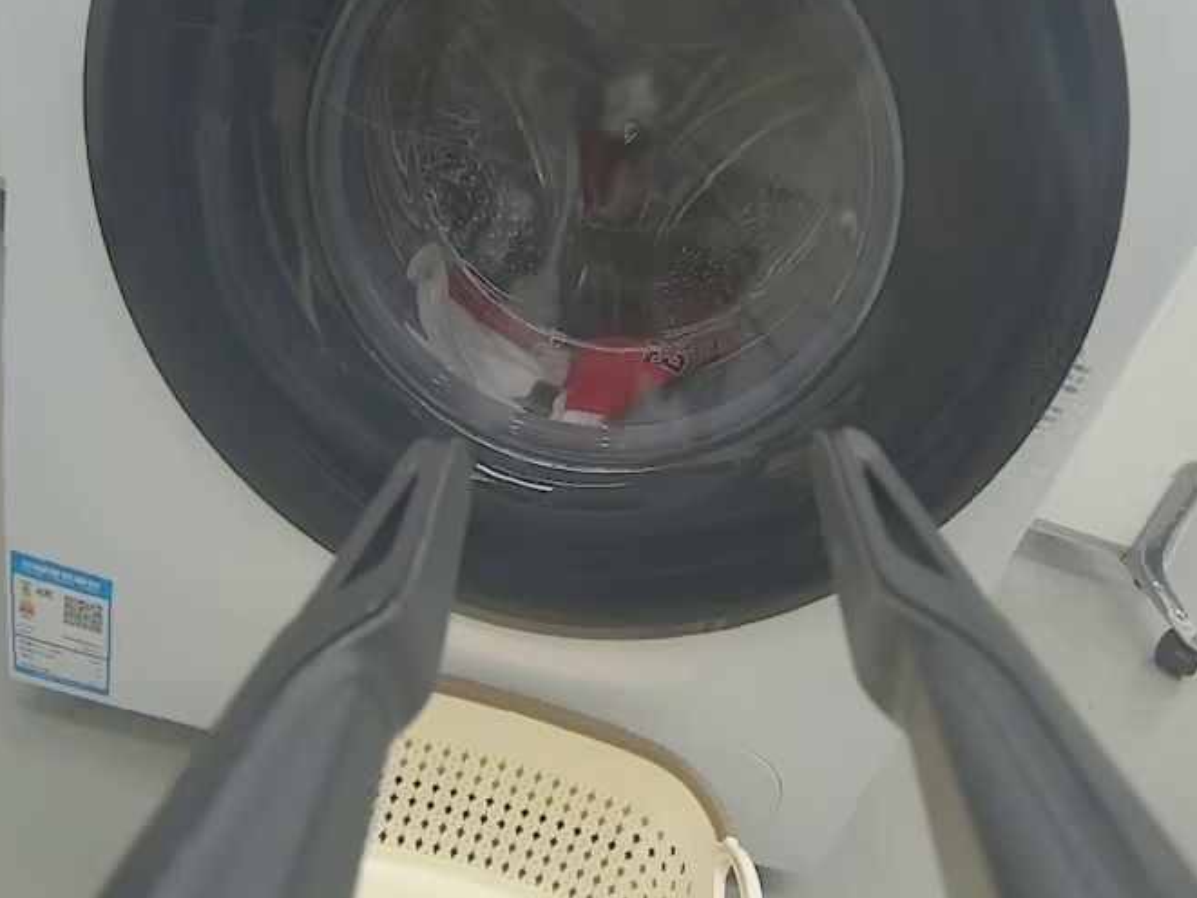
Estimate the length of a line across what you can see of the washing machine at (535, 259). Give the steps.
Actual size ≈ 59.9 cm
Opposite edges: (7, 252), (1177, 268)
Size in pixels = √((1177 − 7)² + (268 − 252)²) = 1170 px
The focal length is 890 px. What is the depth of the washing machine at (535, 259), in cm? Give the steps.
Depth = focal length × actual size / size in pixels = 890 × 59.9 / 1170 = 45.6 cm
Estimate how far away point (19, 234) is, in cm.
45.4
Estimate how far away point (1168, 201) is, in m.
0.42
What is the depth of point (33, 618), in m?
0.56
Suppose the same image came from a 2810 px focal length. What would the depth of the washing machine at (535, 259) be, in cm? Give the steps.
Depth = focal length × actual size / size in pixels = 2810 × 59.9 / 1170 = 143.9 cm
